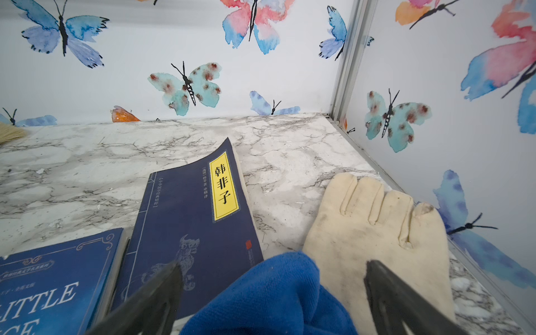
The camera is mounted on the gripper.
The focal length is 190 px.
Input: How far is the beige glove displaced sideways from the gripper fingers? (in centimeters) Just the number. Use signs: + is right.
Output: 10.8
